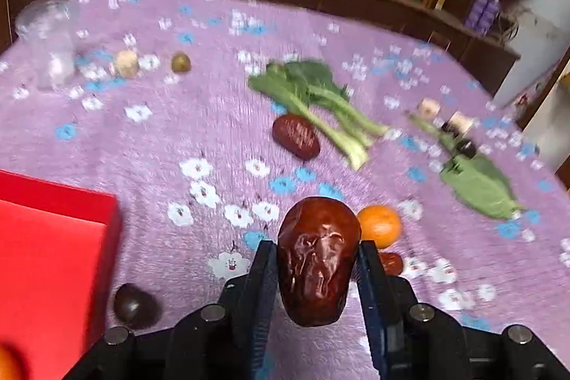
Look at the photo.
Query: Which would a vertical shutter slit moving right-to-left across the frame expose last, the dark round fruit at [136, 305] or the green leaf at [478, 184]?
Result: the dark round fruit
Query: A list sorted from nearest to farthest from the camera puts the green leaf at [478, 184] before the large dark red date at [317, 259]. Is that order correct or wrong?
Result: wrong
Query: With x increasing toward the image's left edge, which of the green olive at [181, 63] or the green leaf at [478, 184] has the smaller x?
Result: the green leaf
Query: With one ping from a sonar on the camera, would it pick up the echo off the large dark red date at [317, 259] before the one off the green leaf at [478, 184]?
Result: yes
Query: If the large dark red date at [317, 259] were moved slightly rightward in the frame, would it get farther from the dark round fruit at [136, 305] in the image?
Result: yes
